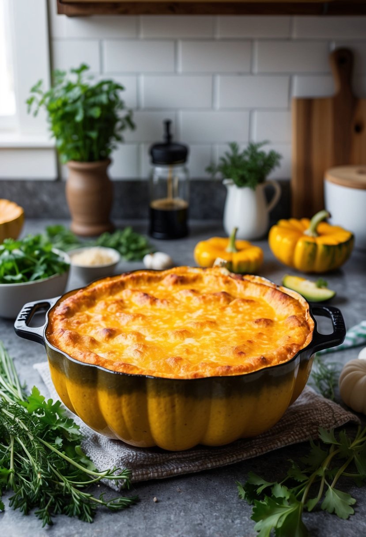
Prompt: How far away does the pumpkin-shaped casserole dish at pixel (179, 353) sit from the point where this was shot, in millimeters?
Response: The camera is 906mm from the pumpkin-shaped casserole dish at pixel (179, 353).

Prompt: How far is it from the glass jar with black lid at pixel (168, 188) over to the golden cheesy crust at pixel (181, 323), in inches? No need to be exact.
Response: Close to 27in.

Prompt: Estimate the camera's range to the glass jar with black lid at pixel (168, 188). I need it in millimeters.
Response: 1627mm, roughly.

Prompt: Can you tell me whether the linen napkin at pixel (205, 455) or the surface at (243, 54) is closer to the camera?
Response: The linen napkin at pixel (205, 455), I think.

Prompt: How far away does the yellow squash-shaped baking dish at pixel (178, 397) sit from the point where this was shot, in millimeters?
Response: Roughly 851mm from the viewpoint.

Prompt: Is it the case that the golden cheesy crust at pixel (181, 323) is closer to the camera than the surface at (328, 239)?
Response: yes

